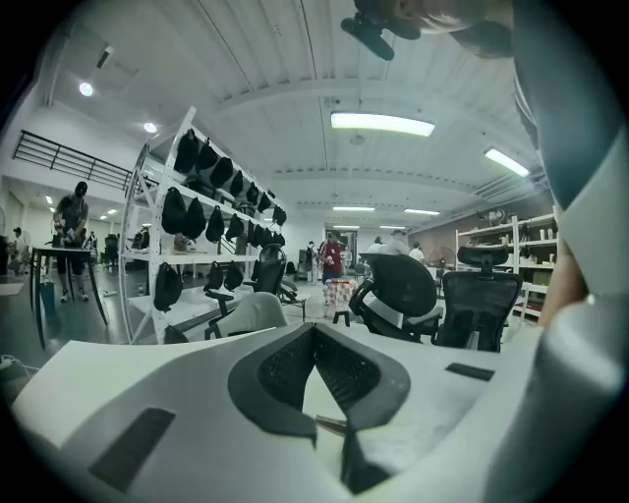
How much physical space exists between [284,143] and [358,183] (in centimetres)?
206.9

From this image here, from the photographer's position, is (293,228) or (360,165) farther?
(293,228)

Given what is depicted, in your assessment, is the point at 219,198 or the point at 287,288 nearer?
the point at 219,198

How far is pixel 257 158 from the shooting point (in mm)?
2669

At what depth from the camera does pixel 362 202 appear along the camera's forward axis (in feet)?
15.20

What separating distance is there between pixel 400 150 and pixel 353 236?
3.12 meters

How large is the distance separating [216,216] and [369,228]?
5.00 m

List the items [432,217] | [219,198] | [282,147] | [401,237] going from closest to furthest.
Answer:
[219,198]
[282,147]
[401,237]
[432,217]

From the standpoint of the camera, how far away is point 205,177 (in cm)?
100.5

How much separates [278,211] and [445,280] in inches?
88.43

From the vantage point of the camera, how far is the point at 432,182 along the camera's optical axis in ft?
9.26

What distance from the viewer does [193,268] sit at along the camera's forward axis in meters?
3.76

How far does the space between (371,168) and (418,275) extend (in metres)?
3.35

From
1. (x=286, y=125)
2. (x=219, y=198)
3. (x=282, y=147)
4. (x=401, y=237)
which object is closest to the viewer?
(x=219, y=198)

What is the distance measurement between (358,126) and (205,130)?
230.9 centimetres

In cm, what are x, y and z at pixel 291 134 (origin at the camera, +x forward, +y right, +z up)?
(201.8, -36.0, 188.3)

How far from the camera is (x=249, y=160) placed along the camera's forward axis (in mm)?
2711

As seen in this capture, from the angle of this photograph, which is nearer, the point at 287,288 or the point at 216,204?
the point at 216,204

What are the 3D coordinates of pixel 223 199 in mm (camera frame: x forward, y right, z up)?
(1336, -918, 520)

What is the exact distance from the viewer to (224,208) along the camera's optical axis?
1.13 meters

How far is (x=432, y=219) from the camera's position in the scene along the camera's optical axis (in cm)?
462.7

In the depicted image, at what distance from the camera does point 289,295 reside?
215.8 cm

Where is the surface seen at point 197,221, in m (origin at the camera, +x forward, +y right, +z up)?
(0.786, -0.733, 0.185)
